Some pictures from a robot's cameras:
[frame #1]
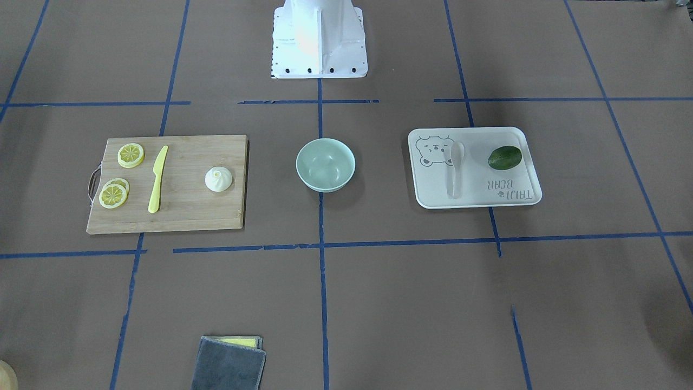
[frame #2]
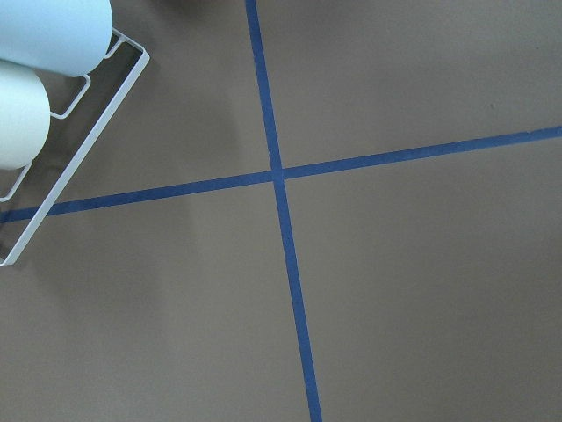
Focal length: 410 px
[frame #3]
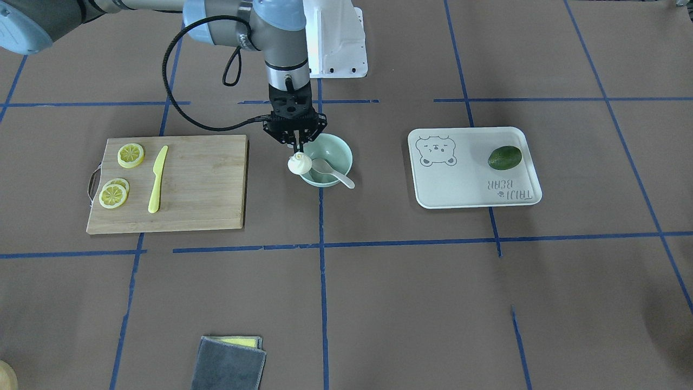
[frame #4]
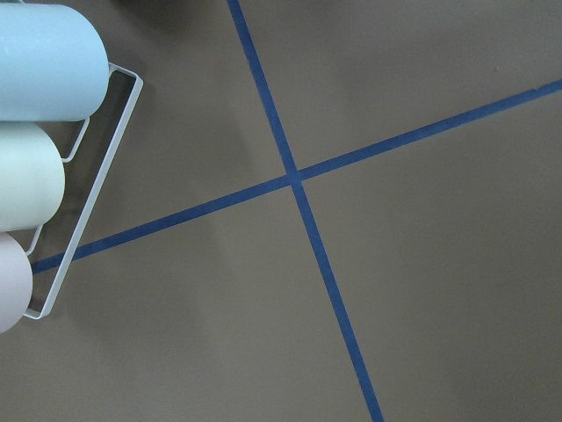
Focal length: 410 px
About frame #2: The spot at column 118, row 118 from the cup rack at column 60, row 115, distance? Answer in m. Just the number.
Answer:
0.052
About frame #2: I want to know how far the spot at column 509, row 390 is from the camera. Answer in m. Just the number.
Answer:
0.367
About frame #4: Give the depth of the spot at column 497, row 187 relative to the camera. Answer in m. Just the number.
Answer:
0.373
